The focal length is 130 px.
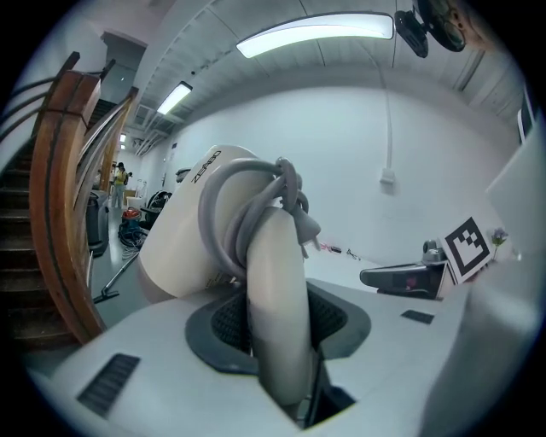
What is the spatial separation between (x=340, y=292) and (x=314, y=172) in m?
0.93

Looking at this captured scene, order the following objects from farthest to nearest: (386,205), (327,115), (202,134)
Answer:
1. (202,134)
2. (327,115)
3. (386,205)

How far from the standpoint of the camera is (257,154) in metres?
1.12

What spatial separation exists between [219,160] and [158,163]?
4038 millimetres

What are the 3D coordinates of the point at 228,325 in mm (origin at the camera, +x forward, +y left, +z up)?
(62, 27, -67)

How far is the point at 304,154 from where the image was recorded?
92.2 cm

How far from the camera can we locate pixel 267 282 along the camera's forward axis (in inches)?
2.84

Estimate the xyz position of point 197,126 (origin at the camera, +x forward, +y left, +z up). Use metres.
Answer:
(1.669, 1.222, 1.444)

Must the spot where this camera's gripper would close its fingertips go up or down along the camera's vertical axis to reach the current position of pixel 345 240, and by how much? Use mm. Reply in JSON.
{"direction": "down", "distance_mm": 112}

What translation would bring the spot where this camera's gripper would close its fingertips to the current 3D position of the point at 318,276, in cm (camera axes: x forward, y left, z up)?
(30.6, -15.4, -16.5)

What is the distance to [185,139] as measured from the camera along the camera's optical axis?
1.82 meters

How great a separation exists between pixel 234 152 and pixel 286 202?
2.35 inches

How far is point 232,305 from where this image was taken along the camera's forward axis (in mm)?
68

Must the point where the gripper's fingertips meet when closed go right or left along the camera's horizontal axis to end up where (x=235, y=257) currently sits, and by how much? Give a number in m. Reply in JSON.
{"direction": "left", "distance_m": 0.035}

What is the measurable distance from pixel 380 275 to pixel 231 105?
2.05m

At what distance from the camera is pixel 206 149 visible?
1.48 metres

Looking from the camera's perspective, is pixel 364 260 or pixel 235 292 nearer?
pixel 235 292

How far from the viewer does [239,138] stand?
4.041 ft

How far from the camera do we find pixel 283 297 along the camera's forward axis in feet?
0.22

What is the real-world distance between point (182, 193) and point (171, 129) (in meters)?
3.77

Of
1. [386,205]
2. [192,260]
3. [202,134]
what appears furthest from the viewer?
[202,134]

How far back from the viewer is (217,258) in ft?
0.25

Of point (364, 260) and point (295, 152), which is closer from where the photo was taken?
point (364, 260)

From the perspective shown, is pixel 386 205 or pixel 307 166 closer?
pixel 386 205

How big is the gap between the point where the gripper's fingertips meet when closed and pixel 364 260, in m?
0.84

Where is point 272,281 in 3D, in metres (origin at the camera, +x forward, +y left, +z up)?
(0.072, 0.000, -0.039)

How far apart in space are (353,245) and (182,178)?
1.56 meters
